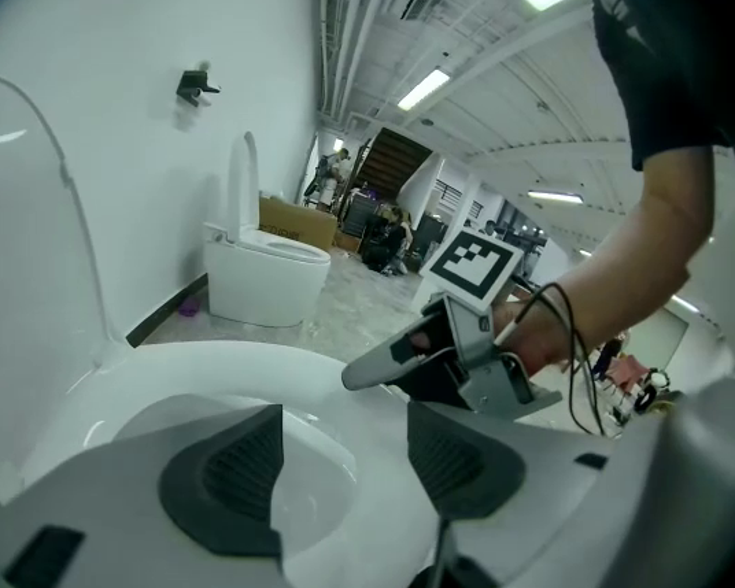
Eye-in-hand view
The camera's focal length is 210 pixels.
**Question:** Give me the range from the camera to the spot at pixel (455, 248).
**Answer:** 0.6 feet

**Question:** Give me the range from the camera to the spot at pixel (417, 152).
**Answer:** 14.1 feet

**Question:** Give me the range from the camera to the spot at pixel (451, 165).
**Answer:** 15.0 feet

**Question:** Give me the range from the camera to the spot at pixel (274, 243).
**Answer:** 3.6 feet

